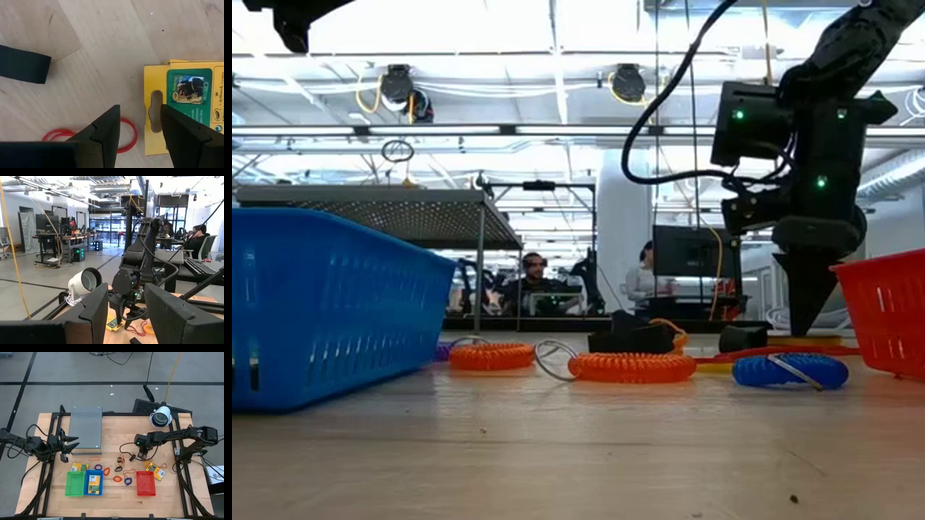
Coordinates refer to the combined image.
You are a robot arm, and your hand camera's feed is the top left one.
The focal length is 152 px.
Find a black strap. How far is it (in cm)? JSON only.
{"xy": [10, 60], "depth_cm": 10.0}
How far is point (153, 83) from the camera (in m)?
0.11
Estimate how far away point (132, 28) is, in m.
0.11
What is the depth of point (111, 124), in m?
0.07
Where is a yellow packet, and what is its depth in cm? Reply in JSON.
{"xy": [208, 107], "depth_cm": 11.0}
